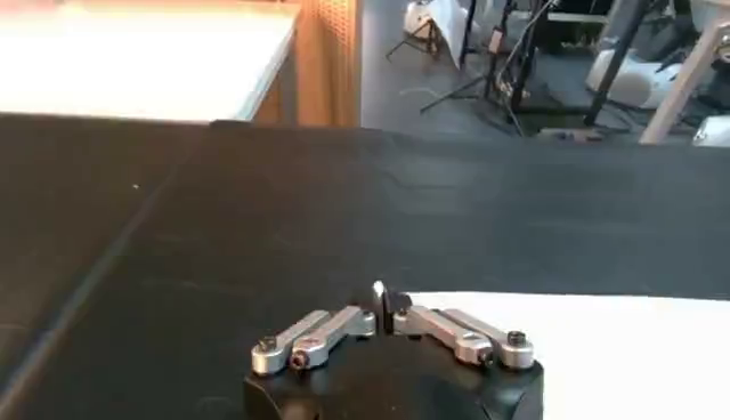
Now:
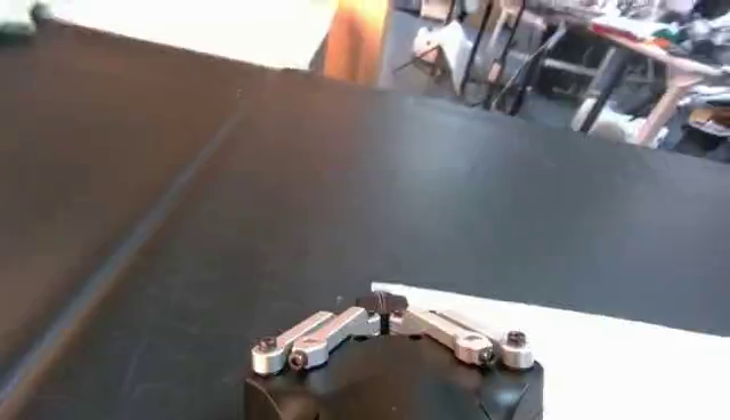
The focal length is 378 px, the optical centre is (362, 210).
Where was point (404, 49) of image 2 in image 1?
[394, 29]
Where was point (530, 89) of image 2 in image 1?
[537, 50]
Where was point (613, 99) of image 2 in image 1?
[633, 47]
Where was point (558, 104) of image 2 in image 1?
[569, 64]
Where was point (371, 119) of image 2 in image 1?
[332, 189]
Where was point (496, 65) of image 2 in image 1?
[497, 33]
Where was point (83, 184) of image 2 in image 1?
out of view
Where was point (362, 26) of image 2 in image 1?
[332, 25]
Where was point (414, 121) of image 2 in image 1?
[397, 178]
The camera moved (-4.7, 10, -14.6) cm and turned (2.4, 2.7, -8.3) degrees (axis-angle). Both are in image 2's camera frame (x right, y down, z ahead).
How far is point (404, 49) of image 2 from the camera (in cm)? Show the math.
Match in image 1: (394, 29)
Lens distortion: small
Without the rotation = (394, 29) rotated by (-2.4, -2.7, 8.3) degrees = (400, 54)
Shift in y = 54 − 49 = 5 px, too small to triangulate
Depth ≈ 400.0 cm
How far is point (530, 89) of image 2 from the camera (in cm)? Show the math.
Match in image 1: (537, 50)
Lens distortion: small
Without the rotation = (537, 50) rotated by (-2.4, -2.7, 8.3) degrees = (533, 96)
Shift in y = 96 − 89 = 7 px, too small to triangulate
Depth ≈ 363.5 cm
